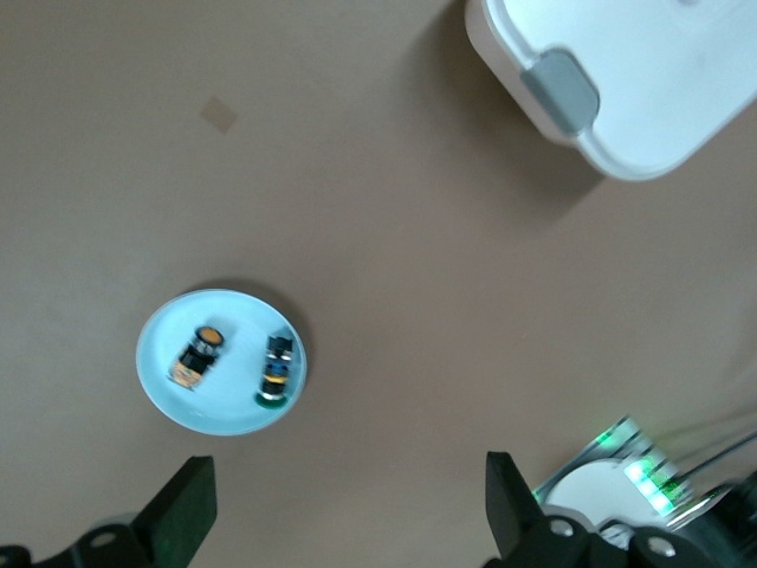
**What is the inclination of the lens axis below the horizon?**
71°

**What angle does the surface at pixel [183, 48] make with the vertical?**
90°

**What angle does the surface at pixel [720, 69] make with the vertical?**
86°

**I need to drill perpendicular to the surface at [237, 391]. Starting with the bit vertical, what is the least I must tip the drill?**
2°

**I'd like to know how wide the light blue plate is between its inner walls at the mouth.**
17.9 centimeters

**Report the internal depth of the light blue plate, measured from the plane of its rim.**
1.8 centimeters

